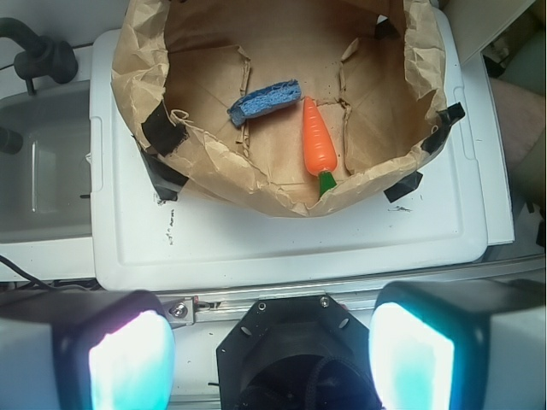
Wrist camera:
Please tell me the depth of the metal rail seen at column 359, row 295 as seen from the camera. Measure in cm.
About 28.3 centimeters.
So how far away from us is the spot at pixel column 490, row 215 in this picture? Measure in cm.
Around 28.4 centimeters.
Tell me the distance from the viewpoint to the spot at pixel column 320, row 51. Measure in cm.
It's 30.0 centimeters away.
